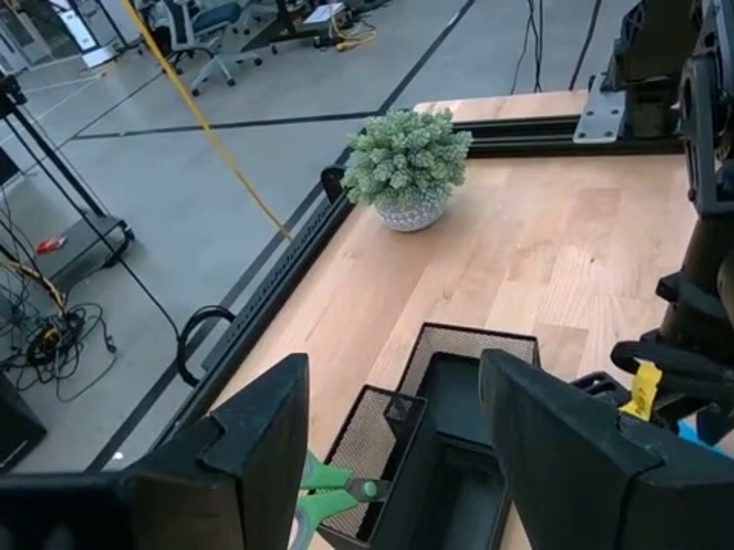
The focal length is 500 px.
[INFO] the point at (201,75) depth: 4.7 m
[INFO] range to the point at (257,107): 3.8 m
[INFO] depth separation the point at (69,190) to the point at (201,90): 1.4 m
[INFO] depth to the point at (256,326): 0.6 m
